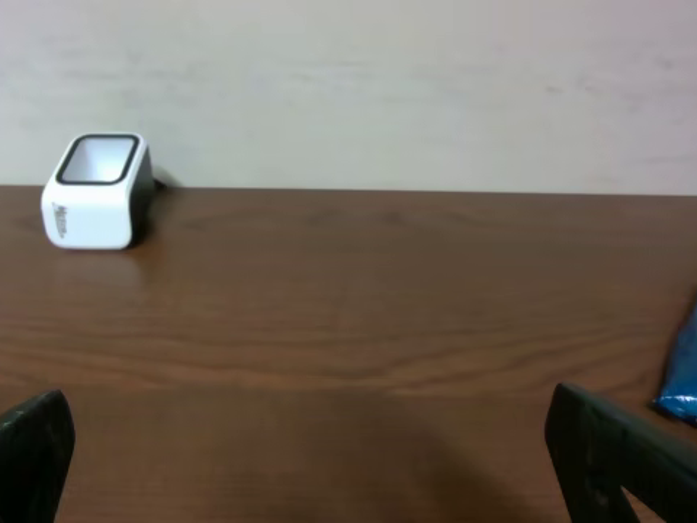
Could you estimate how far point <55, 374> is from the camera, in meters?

0.315 m.

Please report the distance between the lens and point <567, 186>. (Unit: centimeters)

63.6 cm.

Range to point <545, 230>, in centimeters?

54.5 cm.

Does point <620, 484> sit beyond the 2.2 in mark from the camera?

Yep.

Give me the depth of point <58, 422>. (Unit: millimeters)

85 mm.

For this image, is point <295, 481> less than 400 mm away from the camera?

Yep.

